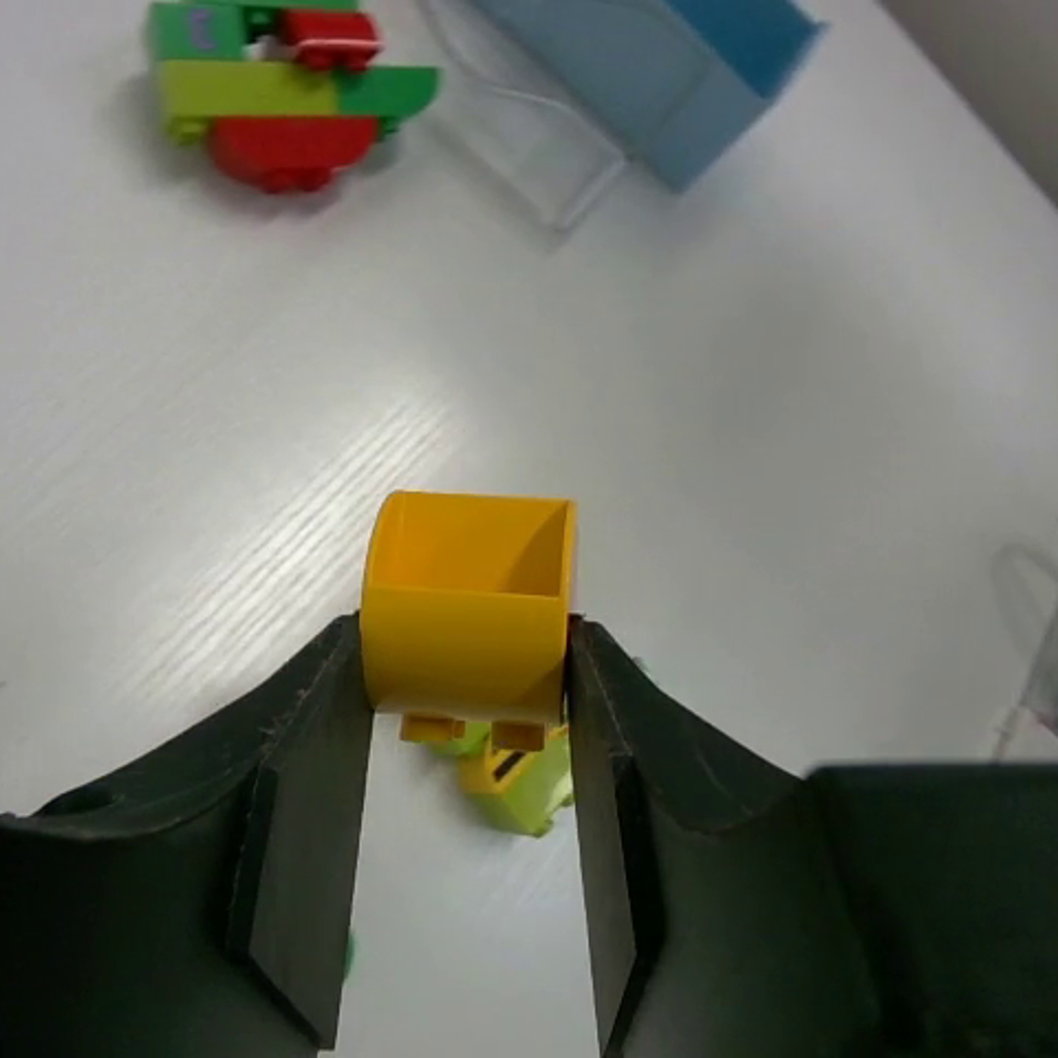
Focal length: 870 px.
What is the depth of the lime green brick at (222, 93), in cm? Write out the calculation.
Actual span ≈ 6.4 cm
Opposite edges: (161, 104), (328, 76)
Span in the image = √((328 − 161)² + (104 − 76)²) = 169 px
Depth = focal length × actual span / span in the image = 870 × 6.4 / 169 = 32.9 cm
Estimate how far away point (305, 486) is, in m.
0.336
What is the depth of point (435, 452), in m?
0.362
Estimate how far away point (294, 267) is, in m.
0.356
